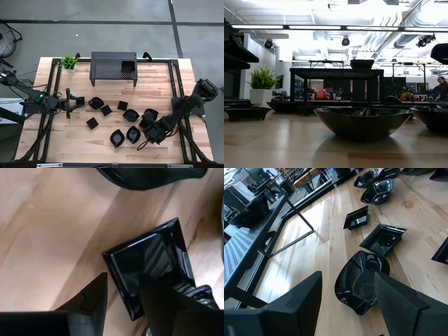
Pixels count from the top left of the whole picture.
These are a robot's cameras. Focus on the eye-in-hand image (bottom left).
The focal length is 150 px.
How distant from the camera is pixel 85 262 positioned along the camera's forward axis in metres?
0.120

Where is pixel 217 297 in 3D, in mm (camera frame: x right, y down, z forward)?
(111, 48, 159)

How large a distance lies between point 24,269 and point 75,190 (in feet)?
0.228

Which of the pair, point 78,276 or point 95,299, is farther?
point 78,276

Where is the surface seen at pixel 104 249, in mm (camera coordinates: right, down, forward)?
(-6, -2, 121)

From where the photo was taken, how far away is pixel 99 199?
11.2cm

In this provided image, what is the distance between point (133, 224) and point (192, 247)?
0.063 m

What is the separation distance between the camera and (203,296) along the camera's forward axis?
120 millimetres

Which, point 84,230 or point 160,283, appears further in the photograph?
point 84,230

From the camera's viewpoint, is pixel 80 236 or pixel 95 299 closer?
pixel 95 299

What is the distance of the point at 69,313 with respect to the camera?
3.5cm

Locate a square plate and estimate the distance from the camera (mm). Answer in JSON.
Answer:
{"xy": [150, 261], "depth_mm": 115}

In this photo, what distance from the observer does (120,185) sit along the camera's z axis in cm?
9.0

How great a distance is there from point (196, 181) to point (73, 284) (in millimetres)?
134

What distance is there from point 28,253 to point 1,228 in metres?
0.024

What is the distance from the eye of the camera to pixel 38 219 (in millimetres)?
105

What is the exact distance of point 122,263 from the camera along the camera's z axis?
109 millimetres

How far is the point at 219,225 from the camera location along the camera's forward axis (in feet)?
0.461
